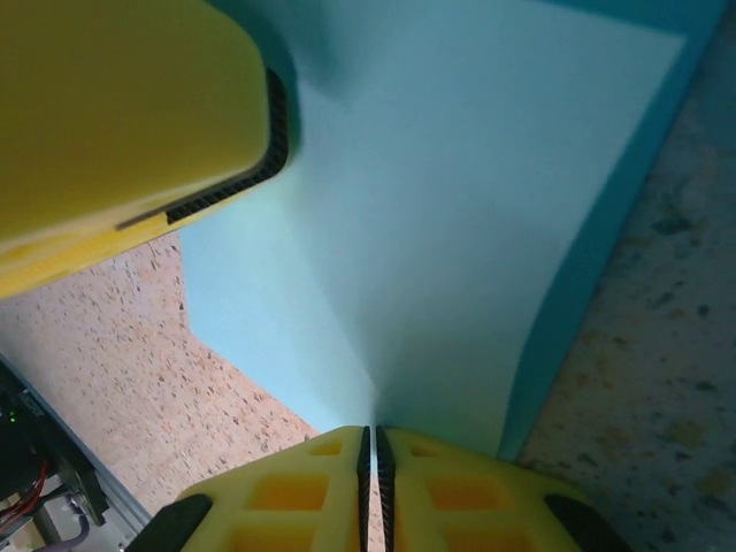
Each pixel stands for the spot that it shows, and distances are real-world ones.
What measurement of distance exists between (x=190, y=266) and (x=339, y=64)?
7.3 cm

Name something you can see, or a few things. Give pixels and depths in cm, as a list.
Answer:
- paper (460, 207): 6.2 cm

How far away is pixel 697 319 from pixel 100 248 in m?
0.083

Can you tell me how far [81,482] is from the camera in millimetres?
327

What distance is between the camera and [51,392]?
322mm

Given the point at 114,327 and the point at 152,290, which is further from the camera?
the point at 114,327

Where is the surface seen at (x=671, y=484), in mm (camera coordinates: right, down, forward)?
(39, 27, 58)

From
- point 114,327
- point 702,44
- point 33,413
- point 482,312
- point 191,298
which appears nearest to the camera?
point 702,44

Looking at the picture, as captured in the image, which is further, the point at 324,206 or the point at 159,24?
the point at 324,206

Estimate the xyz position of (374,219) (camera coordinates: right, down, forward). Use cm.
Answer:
(0.1, -1.0, 7.2)

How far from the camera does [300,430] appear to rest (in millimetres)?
114

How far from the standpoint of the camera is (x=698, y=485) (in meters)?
0.056

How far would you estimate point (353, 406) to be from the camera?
0.310 ft

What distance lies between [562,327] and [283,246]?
0.178ft

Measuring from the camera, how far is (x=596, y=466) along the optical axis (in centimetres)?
6.4

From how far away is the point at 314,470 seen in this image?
0.070 meters

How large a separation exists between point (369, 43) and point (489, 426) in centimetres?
6.0

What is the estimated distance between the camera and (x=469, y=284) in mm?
65
